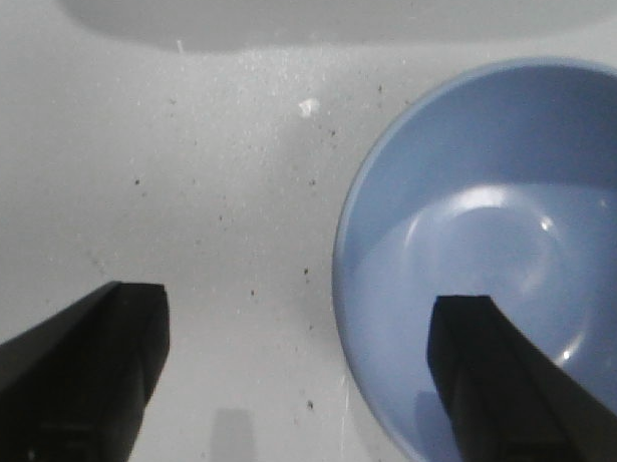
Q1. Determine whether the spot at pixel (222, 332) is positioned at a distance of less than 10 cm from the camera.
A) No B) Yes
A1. A)

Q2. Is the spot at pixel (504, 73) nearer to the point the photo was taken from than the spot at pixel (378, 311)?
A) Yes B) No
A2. A)

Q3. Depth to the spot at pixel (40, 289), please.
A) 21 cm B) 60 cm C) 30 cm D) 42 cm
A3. A)

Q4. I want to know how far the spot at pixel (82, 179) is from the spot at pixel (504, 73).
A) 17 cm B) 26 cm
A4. A)

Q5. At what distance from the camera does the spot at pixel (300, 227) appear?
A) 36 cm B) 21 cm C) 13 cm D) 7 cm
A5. B)

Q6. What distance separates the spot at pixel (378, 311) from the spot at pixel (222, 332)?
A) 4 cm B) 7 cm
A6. B)

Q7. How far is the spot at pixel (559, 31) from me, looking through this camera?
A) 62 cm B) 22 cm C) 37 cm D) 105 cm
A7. B)

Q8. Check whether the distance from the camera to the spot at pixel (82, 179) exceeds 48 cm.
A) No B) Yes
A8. A)

